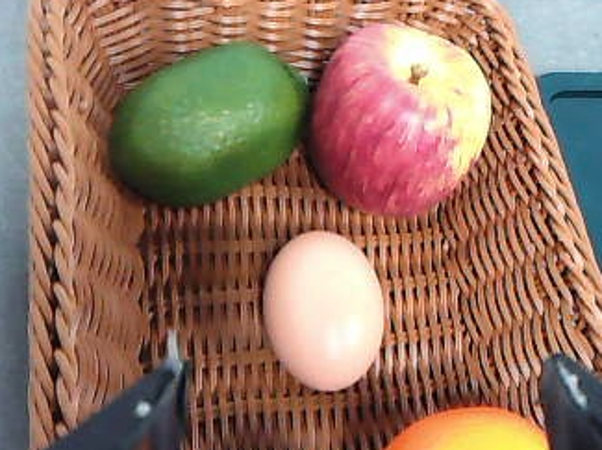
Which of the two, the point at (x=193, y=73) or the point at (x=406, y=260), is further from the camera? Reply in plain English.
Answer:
That would be the point at (x=406, y=260).
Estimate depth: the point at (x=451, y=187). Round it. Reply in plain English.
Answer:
It's about 33cm away.
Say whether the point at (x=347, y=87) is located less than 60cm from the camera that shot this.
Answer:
Yes
